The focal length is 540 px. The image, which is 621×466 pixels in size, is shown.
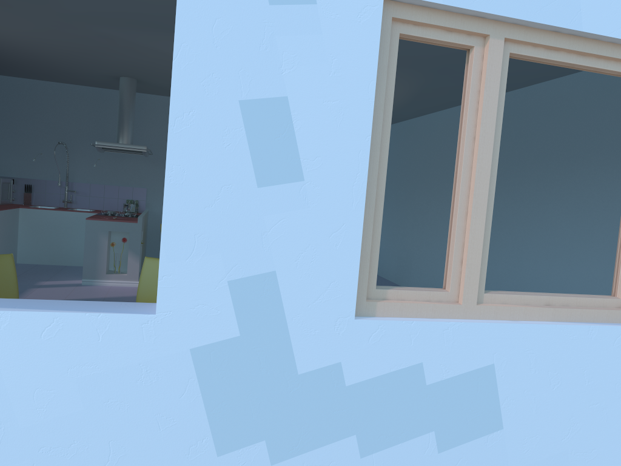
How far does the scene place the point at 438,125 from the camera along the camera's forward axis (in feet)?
23.7

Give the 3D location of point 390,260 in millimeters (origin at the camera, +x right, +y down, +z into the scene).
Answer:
(1263, 424, 8451)

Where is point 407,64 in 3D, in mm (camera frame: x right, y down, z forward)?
(907, -1579, 5044)

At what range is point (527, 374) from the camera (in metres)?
2.36

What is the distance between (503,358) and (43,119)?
7294 mm

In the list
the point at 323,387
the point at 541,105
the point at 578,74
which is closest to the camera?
the point at 323,387

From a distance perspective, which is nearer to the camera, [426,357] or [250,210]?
[250,210]

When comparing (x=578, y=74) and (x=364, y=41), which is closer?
(x=364, y=41)

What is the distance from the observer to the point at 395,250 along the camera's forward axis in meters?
8.28

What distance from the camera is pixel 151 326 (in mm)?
1933

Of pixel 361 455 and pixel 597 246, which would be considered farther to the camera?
pixel 597 246

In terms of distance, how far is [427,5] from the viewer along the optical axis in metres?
2.14

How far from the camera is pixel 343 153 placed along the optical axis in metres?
2.06

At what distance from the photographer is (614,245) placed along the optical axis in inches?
160

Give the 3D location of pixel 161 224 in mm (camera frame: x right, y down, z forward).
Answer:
(-1880, -103, 6763)

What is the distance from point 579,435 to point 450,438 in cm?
66

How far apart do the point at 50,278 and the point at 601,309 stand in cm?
573

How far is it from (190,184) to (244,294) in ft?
1.49

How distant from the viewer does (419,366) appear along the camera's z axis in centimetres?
222

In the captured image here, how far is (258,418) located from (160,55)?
4471 millimetres

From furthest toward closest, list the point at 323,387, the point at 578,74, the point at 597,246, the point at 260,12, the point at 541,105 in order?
the point at 541,105, the point at 578,74, the point at 597,246, the point at 323,387, the point at 260,12

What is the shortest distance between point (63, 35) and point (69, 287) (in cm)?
258

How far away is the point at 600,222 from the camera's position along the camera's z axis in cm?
423
